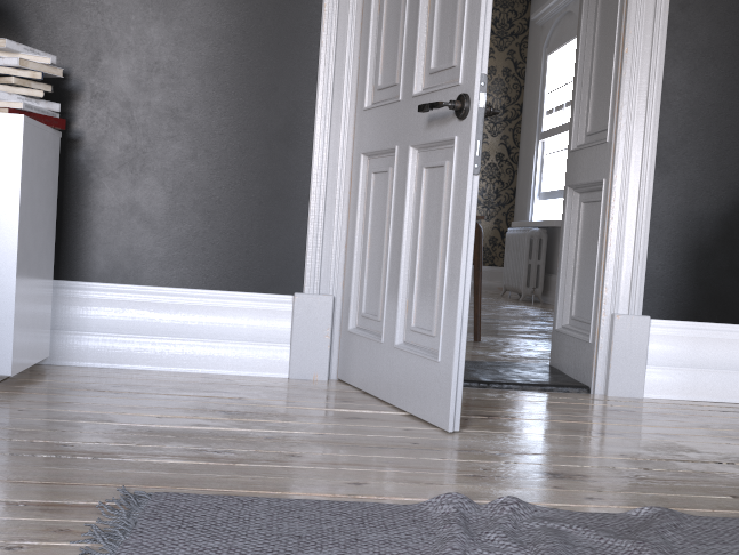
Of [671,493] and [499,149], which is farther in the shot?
[499,149]

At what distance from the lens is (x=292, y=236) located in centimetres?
401

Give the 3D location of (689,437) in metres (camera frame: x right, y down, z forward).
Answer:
(1.04, 0.52, 3.27)

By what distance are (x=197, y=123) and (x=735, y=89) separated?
2.19 meters

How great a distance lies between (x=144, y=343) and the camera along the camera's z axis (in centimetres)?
394

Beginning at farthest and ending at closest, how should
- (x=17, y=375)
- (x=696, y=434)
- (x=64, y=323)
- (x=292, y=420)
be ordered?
1. (x=64, y=323)
2. (x=17, y=375)
3. (x=696, y=434)
4. (x=292, y=420)

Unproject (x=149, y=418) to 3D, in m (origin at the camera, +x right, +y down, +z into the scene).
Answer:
(-0.65, 0.41, 2.98)

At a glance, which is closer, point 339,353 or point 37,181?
point 37,181

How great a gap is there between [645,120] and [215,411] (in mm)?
2137

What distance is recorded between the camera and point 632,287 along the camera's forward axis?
4.12 metres

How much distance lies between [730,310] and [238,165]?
2.11 m

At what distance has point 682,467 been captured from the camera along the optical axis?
2788 mm

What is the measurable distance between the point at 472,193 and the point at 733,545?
1.36 meters

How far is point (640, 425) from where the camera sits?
3.45m

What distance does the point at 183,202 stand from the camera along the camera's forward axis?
156 inches

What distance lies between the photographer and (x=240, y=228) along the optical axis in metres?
3.99

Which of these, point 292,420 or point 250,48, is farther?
point 250,48

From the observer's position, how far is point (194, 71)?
3951 mm

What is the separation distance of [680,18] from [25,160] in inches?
102

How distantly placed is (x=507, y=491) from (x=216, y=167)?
2.07 metres

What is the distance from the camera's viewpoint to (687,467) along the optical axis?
2792mm

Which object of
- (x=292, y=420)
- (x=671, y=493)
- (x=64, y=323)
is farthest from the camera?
(x=64, y=323)

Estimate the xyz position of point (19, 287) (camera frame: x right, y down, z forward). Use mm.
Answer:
(-1141, 33, 3343)
